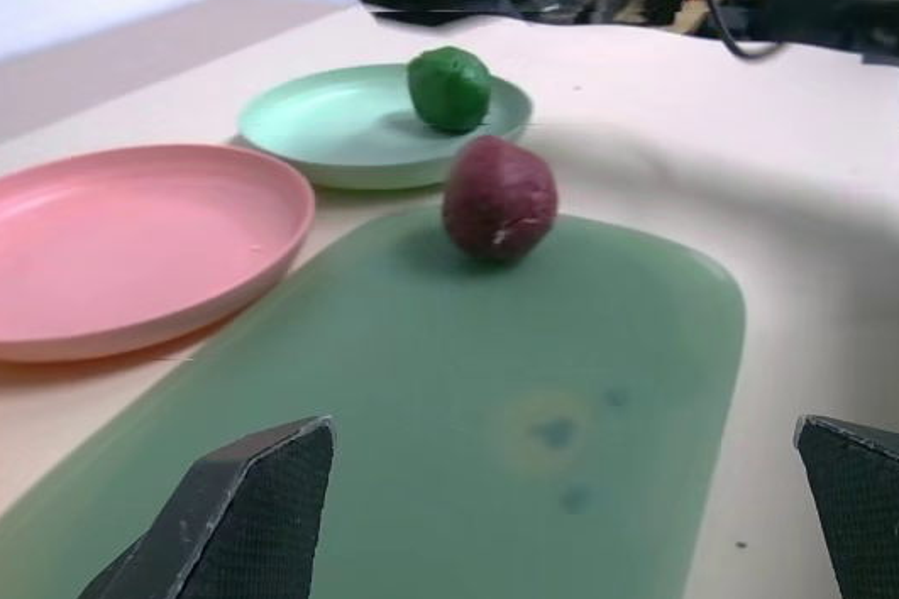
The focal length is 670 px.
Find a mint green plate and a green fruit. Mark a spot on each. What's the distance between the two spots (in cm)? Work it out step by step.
Mint green plate: pixel (347, 126), depth ≈ 47.6 cm
Green fruit: pixel (449, 82), depth ≈ 44.6 cm
Offset across the image ≈ 7.7 cm
Depth offset = 47.6 − 44.6 = 3.0 cm
Straight-line distance = √(offset across the image² + depth offset²) = √(7.7² + 3.0²) = 8.3 cm
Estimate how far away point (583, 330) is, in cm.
29.3
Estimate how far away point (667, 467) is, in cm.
23.5
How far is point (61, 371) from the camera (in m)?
0.28
